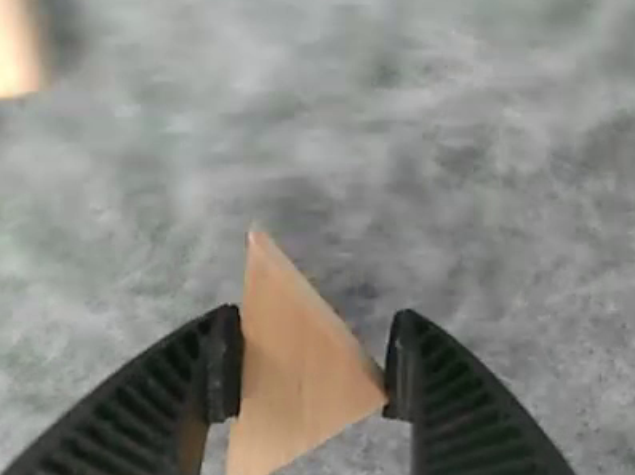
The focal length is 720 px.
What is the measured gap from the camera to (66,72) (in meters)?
0.116

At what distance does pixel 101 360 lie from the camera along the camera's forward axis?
13.5 cm

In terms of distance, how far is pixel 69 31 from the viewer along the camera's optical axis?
113 mm

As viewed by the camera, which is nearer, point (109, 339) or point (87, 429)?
point (87, 429)

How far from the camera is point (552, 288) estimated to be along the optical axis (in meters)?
0.136

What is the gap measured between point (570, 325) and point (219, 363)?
68mm

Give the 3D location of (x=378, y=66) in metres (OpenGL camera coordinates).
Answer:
(0.010, 0.028, -0.119)

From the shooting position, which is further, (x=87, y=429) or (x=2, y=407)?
(x=2, y=407)

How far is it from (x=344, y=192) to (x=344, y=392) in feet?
0.111

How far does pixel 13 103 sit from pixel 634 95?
0.103 m

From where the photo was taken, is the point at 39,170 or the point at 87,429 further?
the point at 39,170

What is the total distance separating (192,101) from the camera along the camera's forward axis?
11.9cm

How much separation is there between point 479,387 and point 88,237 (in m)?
0.070

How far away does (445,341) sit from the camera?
0.115m

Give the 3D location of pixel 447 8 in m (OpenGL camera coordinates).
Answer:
(0.021, 0.036, -0.116)

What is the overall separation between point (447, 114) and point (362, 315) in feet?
0.131

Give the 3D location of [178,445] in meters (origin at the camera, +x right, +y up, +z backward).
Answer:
(-0.018, -0.027, -0.096)

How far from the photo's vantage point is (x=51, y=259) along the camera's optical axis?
127mm

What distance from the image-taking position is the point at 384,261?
0.132 meters

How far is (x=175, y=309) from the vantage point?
13.3cm

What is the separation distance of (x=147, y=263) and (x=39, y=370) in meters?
0.030
